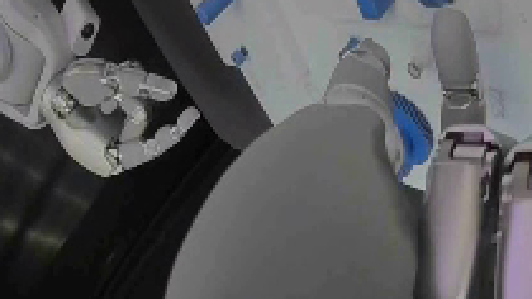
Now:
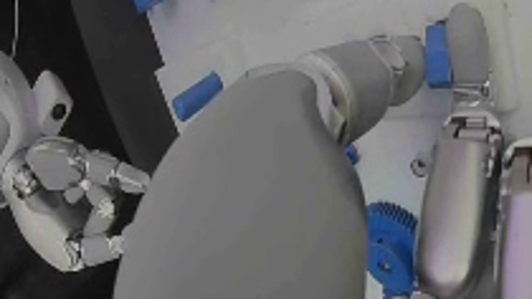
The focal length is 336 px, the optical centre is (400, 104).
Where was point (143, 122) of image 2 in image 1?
[166, 12]
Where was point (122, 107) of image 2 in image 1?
[145, 0]
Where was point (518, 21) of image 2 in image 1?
out of view
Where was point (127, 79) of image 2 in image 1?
out of view
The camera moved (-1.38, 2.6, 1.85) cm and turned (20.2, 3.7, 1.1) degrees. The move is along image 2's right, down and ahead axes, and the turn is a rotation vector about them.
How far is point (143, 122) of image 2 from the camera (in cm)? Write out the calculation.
Match in image 1: (166, 12)
Lens distortion: too large to triangulate
Depth by eye ≈ 38.0 cm
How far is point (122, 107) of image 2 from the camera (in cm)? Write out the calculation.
Match in image 1: (145, 0)
Lens distortion: too large to triangulate
Depth by eye ≈ 40.8 cm
